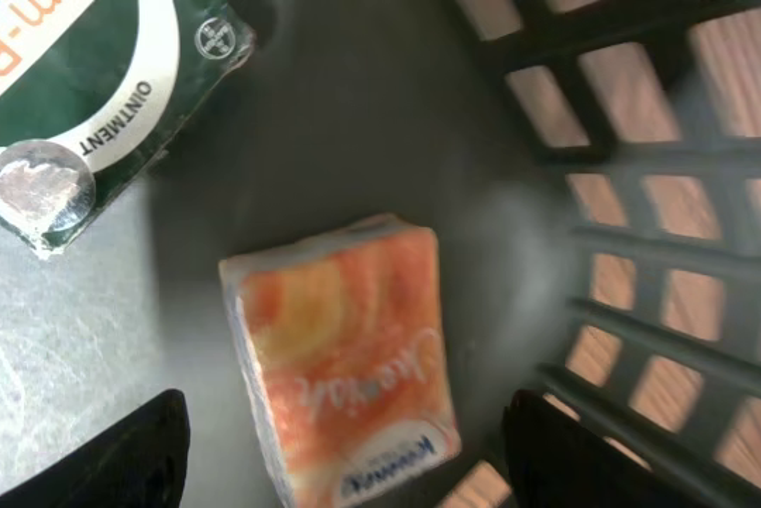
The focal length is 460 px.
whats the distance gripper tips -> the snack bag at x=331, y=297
2.9 centimeters

